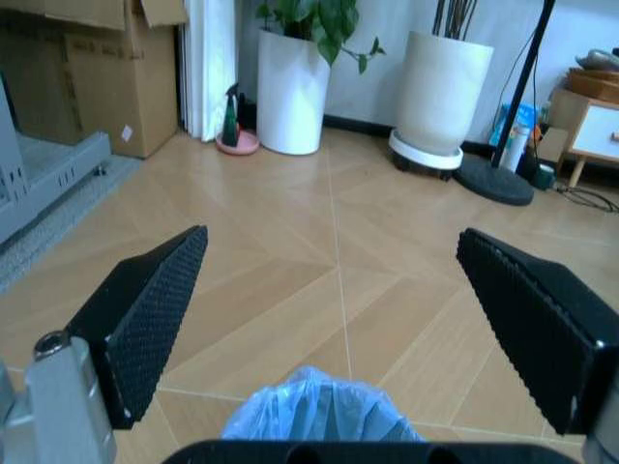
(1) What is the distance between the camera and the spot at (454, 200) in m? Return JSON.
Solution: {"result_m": 1.47}
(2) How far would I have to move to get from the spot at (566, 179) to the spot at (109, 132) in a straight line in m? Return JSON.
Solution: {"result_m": 2.54}
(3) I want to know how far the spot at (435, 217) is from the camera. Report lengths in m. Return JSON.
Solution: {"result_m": 1.32}
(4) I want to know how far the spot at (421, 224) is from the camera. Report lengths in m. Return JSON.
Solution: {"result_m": 1.25}
